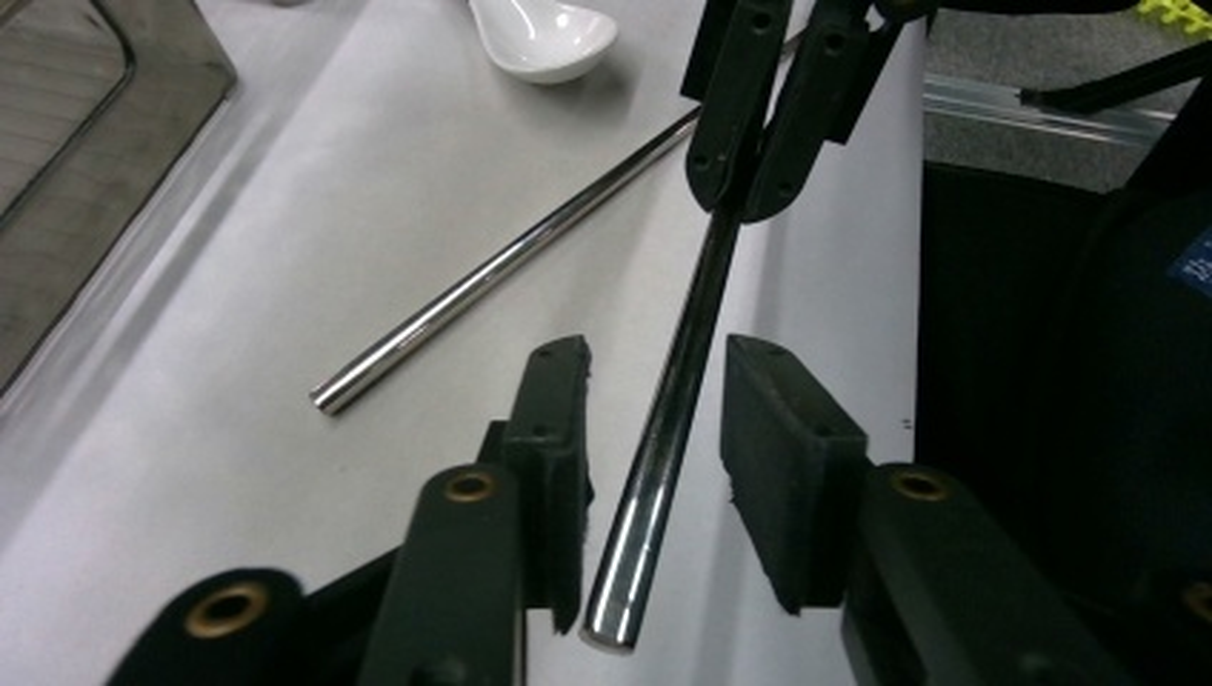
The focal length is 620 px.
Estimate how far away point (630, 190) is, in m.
0.203
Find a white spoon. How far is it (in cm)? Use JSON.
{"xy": [541, 35], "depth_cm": 22.7}
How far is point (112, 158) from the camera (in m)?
0.180
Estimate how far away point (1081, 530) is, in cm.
19.1
